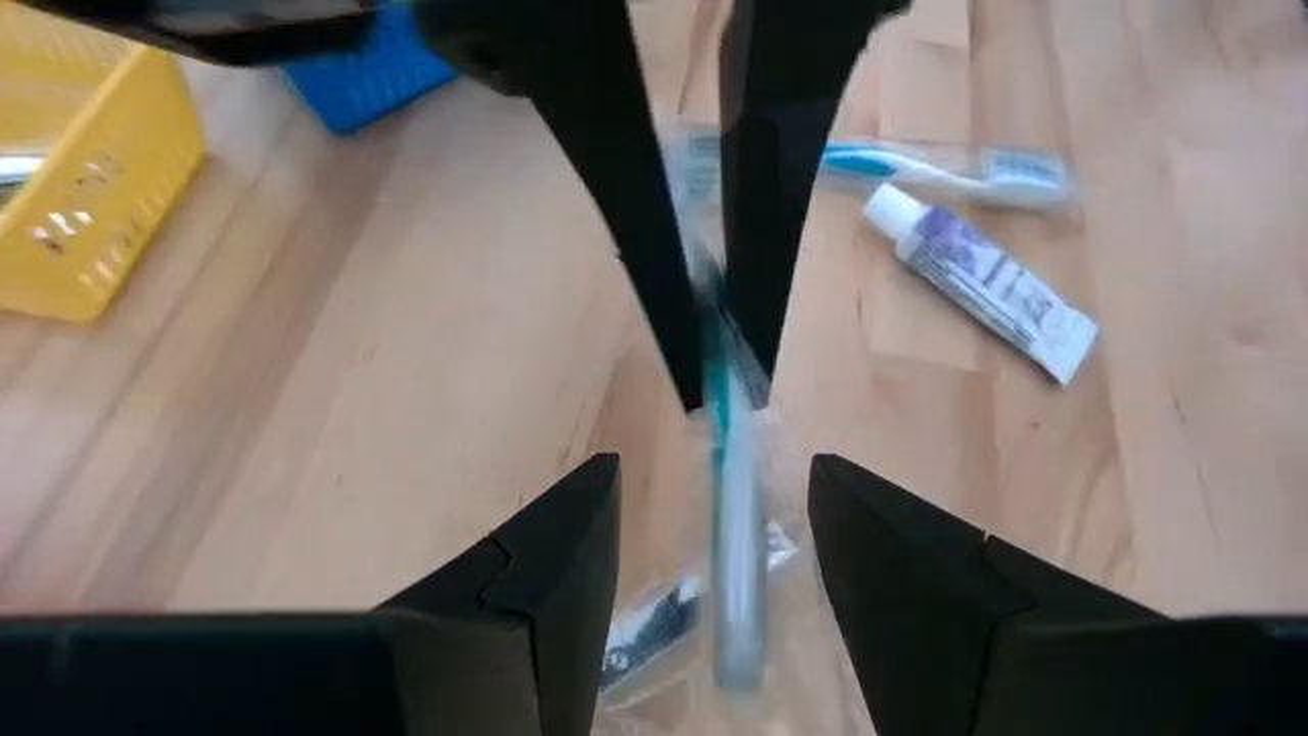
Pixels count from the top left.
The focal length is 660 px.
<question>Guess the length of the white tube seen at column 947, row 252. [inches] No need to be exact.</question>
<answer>4 in</answer>
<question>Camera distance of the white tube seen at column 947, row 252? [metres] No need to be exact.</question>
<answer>0.25 m</answer>
